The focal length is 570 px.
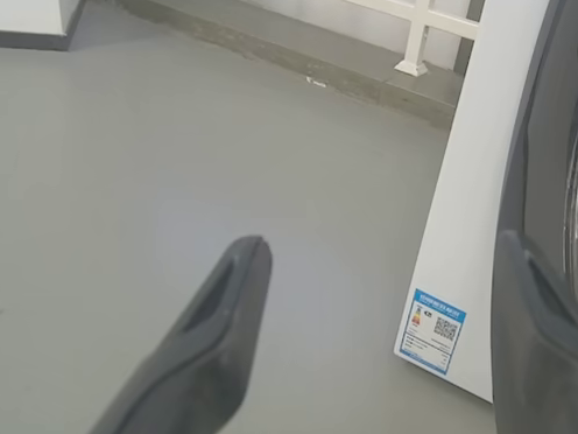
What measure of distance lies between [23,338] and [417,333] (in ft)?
1.50

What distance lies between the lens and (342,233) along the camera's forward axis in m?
0.92

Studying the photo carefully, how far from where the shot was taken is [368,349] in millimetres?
735

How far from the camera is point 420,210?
97.9 centimetres

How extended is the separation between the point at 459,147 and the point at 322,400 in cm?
33.2

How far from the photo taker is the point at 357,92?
1.32m

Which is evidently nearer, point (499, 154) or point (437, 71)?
point (499, 154)

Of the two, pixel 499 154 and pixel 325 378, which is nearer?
pixel 499 154

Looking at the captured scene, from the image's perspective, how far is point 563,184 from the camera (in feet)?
1.49

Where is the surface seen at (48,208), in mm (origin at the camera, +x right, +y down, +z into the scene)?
(-365, -16, 936)

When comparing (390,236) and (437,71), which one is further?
(437,71)

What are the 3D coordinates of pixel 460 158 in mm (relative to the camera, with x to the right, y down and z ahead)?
(165, -56, 532)

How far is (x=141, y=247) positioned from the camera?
2.859ft

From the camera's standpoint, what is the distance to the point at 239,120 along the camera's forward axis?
1211 mm

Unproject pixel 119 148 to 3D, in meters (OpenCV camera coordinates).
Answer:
(-0.308, -0.127, 1.095)

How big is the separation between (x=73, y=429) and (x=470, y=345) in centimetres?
41.9

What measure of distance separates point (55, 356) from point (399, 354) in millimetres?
395

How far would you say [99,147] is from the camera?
1.09 m

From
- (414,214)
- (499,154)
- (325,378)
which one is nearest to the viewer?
(499,154)

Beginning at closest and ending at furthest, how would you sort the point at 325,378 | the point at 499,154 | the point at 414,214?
1. the point at 499,154
2. the point at 325,378
3. the point at 414,214

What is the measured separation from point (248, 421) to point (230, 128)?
26.51 inches

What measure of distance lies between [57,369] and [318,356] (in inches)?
11.52

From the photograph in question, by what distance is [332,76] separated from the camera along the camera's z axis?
4.390 ft
